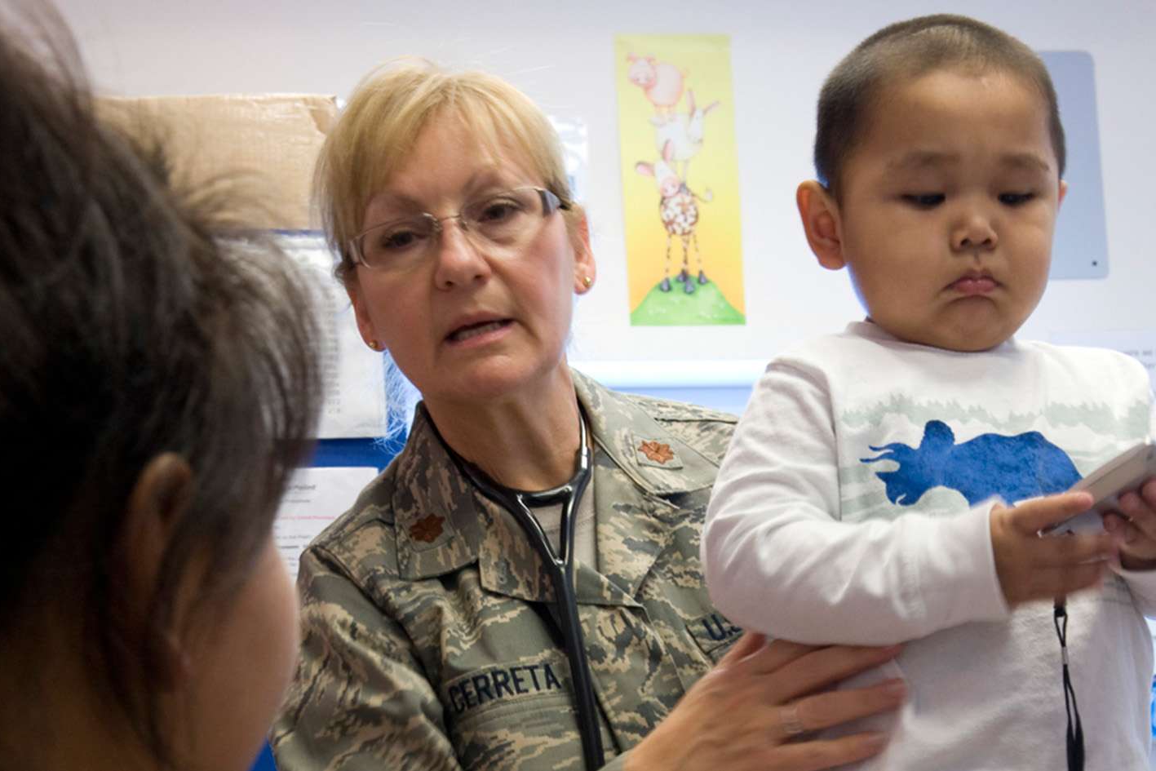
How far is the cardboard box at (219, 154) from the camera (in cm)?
205.3
